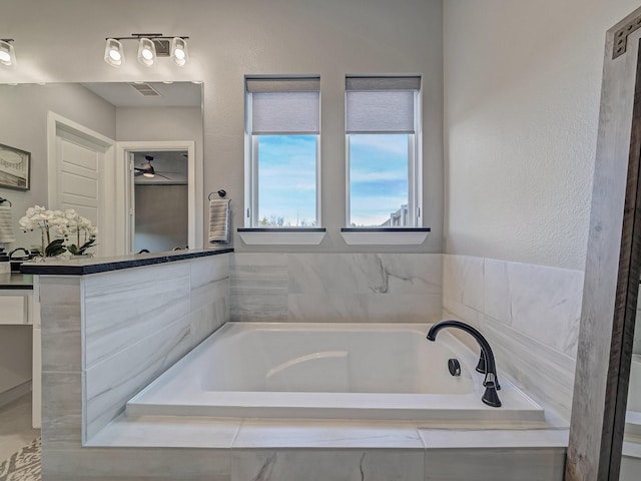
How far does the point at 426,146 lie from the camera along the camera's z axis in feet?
6.53

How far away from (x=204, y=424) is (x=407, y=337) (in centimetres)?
125

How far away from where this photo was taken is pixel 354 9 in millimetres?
1976

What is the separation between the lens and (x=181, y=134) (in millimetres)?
1933

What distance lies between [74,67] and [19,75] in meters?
0.34

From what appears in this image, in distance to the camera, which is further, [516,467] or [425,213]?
[425,213]

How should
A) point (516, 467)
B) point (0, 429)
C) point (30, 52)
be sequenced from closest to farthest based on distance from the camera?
point (516, 467), point (0, 429), point (30, 52)

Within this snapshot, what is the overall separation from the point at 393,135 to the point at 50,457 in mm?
2253

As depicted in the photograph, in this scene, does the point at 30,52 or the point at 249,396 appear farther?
the point at 30,52

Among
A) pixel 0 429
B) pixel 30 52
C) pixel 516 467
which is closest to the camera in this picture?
pixel 516 467

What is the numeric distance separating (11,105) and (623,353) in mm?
3116

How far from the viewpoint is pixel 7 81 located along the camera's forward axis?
1900 mm

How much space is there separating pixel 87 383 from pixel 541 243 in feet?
5.14

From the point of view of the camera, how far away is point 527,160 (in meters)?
1.16

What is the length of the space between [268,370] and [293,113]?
5.50 ft

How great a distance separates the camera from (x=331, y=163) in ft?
6.57

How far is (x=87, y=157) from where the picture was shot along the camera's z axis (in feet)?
5.94

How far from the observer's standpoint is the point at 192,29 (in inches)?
78.0

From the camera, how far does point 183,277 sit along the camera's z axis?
1.38 metres

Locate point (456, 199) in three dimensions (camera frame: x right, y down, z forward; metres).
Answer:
(0.83, -0.25, 1.81)

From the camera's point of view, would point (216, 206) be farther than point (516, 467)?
Yes

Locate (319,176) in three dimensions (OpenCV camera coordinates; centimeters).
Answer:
(0, -43, 202)

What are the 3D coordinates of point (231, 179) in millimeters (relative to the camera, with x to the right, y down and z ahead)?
(-604, -413, 2012)
